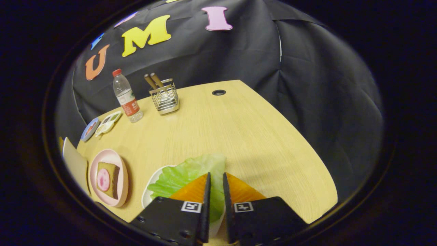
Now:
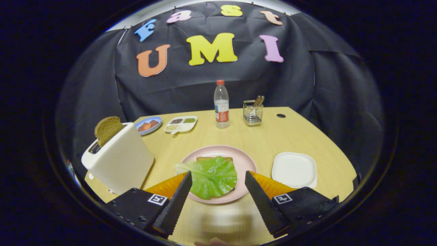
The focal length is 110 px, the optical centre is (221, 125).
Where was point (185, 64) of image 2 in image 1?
[120, 57]
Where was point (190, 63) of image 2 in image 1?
[123, 54]
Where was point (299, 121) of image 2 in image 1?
[243, 97]
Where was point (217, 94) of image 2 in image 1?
[115, 87]
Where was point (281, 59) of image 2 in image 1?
[229, 27]
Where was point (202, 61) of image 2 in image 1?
[134, 49]
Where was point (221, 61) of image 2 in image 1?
[153, 44]
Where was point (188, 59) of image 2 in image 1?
[121, 52]
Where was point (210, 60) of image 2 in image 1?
[141, 46]
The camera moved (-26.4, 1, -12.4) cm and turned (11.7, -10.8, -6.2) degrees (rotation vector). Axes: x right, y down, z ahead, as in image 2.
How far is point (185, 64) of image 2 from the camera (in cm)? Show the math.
Same point in image 1: (120, 57)
Lens distortion: too large to triangulate
Estimated depth ~ 63.4 cm
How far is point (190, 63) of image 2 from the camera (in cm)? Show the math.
Same point in image 1: (123, 54)
Lens distortion: too large to triangulate
Estimated depth ~ 63.5 cm
